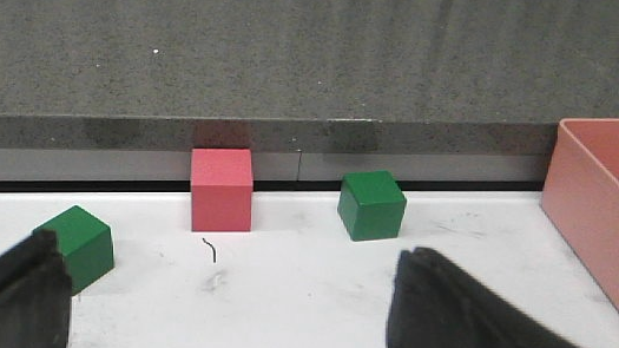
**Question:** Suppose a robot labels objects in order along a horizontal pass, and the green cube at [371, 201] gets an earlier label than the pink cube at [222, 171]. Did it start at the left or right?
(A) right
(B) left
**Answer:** A

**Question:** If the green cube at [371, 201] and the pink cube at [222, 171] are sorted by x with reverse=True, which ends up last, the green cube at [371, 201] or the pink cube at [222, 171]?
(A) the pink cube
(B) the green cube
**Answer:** A

